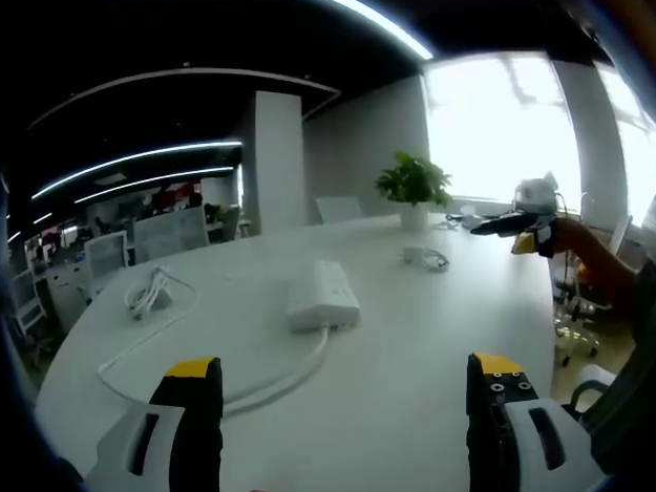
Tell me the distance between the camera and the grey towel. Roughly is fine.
Not in view.
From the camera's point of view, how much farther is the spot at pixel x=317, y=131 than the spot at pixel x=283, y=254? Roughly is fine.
~312 centimeters.
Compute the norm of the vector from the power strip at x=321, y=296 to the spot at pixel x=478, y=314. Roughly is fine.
~20 centimeters.
